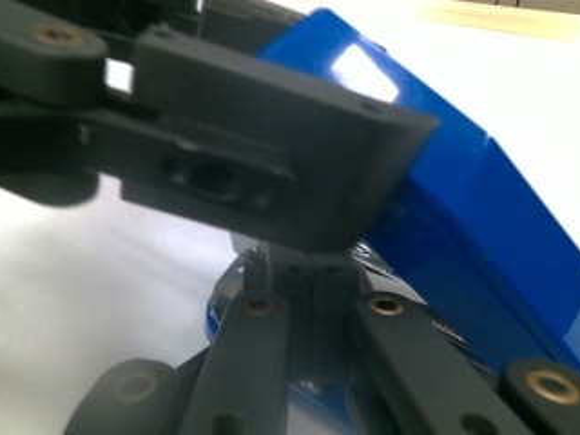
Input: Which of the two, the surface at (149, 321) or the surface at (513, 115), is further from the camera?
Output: The surface at (513, 115) is farther.
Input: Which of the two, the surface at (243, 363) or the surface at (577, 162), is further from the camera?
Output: The surface at (577, 162) is farther.
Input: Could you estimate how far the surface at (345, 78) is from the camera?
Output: Looks like 3.0 inches.
